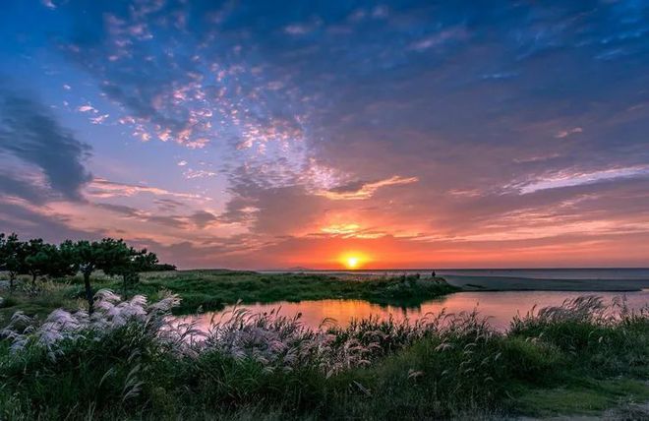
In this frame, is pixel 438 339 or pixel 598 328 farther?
pixel 598 328

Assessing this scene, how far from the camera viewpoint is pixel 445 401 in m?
7.27

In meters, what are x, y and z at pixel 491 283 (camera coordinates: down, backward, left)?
(10.67, -62.41, -24.28)

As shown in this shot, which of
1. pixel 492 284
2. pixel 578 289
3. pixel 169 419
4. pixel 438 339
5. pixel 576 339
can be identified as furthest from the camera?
pixel 492 284

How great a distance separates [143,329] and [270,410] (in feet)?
9.25

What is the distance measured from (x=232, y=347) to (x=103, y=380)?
2292 millimetres

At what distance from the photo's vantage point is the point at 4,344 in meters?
8.84

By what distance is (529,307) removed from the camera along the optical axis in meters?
30.6

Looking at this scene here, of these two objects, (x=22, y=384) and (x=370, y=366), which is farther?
(x=370, y=366)

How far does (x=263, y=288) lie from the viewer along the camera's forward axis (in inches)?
1877

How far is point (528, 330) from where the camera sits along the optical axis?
12898 millimetres

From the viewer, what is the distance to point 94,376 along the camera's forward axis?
21.3 ft

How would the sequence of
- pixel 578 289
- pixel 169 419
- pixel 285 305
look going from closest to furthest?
1. pixel 169 419
2. pixel 285 305
3. pixel 578 289

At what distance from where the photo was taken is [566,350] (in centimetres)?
1150

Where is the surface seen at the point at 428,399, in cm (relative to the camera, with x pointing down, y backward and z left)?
(327, -739, -179)

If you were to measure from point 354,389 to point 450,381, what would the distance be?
1.81 meters

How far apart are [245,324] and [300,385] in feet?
10.2

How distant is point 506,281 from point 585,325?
5874 cm

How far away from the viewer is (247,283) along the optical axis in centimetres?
4981

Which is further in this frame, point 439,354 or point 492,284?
point 492,284

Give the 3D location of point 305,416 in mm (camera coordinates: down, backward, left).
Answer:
(3195, -6645, 297)

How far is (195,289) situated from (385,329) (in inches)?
1398

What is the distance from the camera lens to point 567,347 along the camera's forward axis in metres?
11.6
